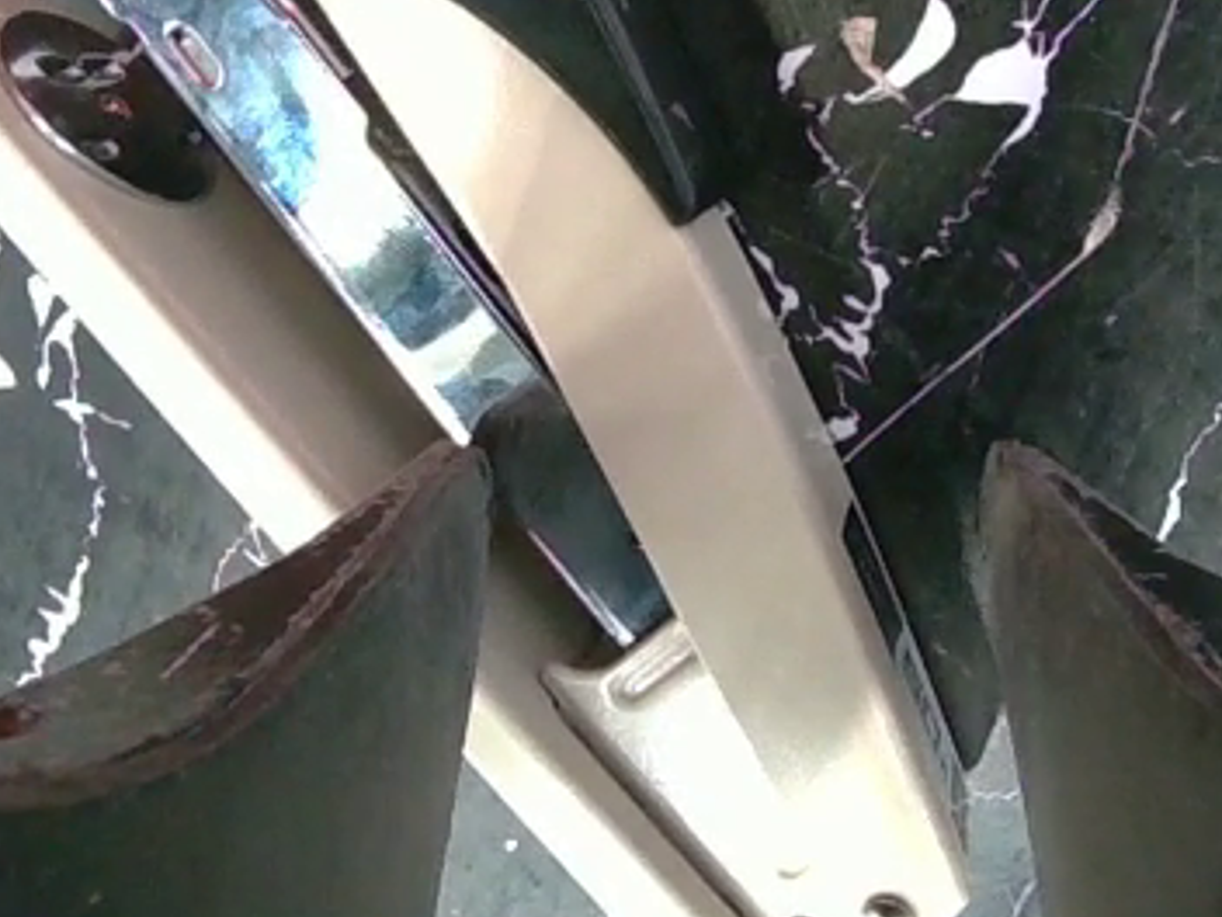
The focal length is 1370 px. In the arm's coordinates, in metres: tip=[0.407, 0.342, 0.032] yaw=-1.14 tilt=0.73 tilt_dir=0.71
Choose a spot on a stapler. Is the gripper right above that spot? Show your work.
Stapler: at (369, 171)
Going straight down, the gripper lands at: (740, 487)
Error right in the image ≈ -0.038 m
Error up in the image ≈ 0.034 m
Image right, in the arm's axes = (cos(yaw), sin(yaw)) = (cos(-1.14), sin(-1.14)) = (0.418, -0.909)
Image up, in the arm's axes = (-sin(yaw), cos(yaw)) = (0.909, 0.418)
Move = error right · image right + error up · image up = -0.038 · (0.418, -0.909) + 0.034 · (0.909, 0.418) = (0.015, 0.049) m
New position = tip + move = (0.407, 0.342) + (0.015, 0.049) = (0.422, 0.391) m
Distance to move = √(0.015² + 0.049²) = 0.051 m
Lined up (within 0.02 m)? 0.051 ≥ 0.02, so no
